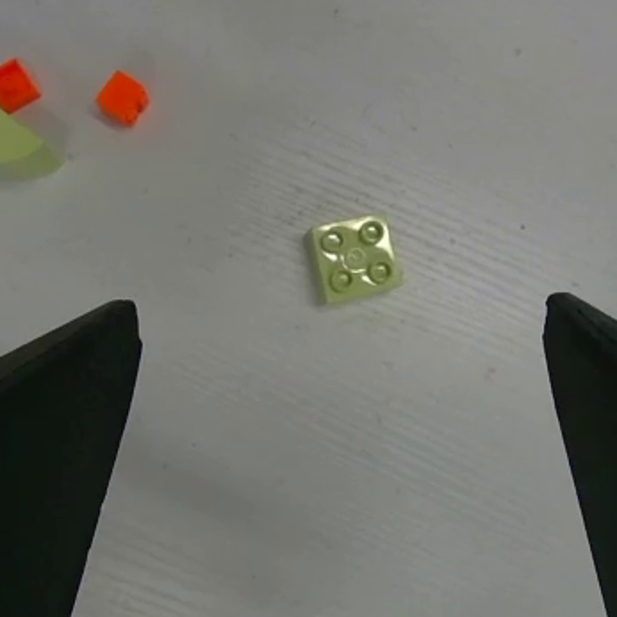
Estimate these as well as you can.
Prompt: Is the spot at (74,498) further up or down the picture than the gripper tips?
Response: Down.

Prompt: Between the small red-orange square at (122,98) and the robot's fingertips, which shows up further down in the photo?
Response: The robot's fingertips.

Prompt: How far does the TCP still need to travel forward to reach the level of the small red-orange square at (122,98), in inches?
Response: Roughly 5.4 in.

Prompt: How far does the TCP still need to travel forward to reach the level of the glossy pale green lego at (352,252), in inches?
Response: Roughly 3.6 in.

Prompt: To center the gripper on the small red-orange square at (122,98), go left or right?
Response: Left.

